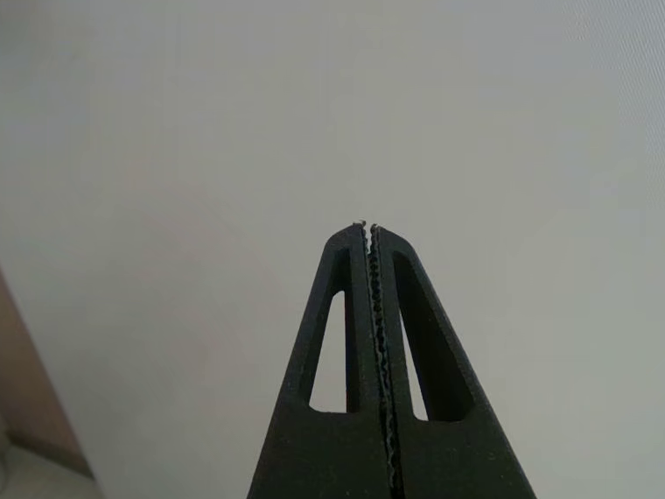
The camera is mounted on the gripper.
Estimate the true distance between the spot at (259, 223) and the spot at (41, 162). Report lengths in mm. Approximately 201mm.
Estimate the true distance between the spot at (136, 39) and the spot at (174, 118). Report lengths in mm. Approximately 56mm.
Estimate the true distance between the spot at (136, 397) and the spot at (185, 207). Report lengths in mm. Approximately 309mm.
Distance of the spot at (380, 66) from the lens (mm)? Approximately 333mm.
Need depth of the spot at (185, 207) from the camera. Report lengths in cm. 44.7cm, roughly.
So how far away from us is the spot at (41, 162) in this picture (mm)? Maybe 471mm.
